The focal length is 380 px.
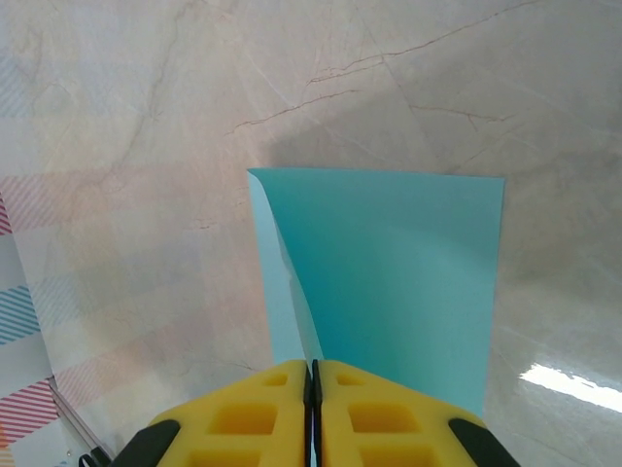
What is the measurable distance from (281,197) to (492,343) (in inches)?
3.62

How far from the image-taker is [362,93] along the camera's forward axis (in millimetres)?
121

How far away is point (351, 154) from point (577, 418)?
3.96 inches

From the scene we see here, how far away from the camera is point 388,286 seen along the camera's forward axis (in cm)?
13.3

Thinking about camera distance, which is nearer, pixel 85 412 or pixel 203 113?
pixel 203 113

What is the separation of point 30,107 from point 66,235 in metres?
0.12

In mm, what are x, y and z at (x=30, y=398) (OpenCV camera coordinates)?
(-472, 280, 647)

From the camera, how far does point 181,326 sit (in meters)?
0.25

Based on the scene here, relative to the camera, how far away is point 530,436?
11.3 centimetres

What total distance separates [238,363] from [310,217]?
0.363ft

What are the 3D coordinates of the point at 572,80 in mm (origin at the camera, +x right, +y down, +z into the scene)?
(60, -35, 85)

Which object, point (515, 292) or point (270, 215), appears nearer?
point (515, 292)

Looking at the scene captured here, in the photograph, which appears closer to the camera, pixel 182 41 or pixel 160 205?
pixel 182 41

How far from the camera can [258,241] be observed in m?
0.18

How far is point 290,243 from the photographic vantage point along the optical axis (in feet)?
0.53

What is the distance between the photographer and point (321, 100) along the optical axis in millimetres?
132

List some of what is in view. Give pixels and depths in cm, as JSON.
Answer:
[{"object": "paper", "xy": [408, 272], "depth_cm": 12.6}]

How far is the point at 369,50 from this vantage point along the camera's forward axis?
11.6cm
